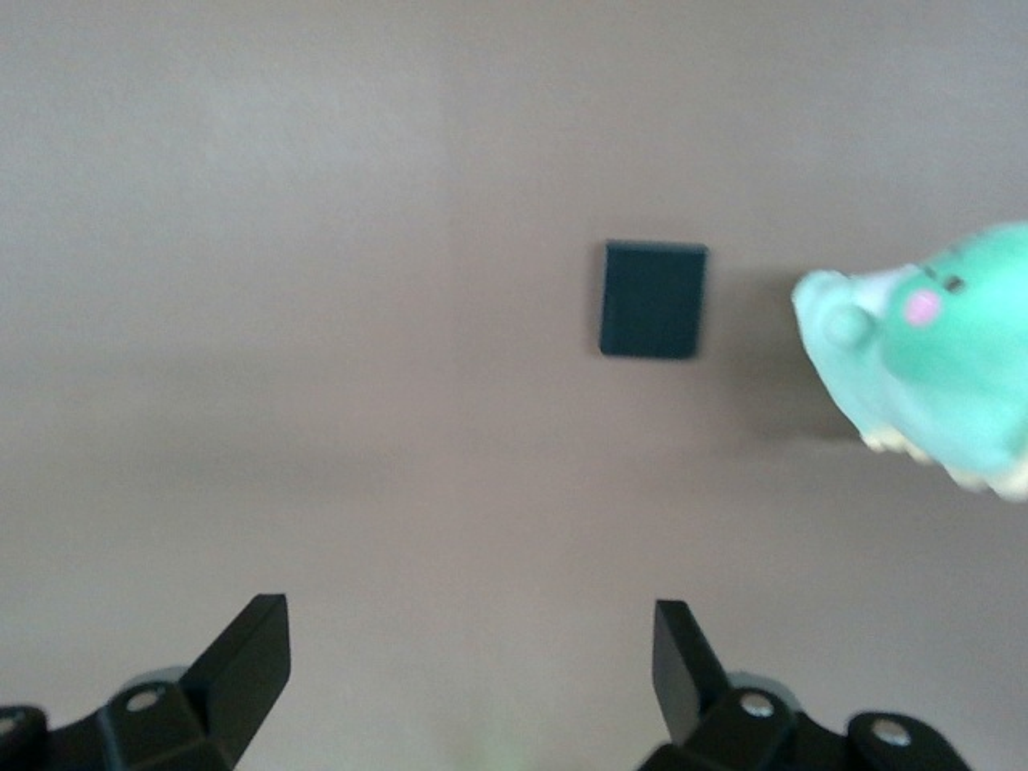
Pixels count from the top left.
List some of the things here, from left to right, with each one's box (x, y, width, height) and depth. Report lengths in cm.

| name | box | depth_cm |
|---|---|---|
| dark teal block | [599, 241, 109, 119] | 45.6 |
| teal plush toy | [793, 223, 235, 277] | 30.3 |

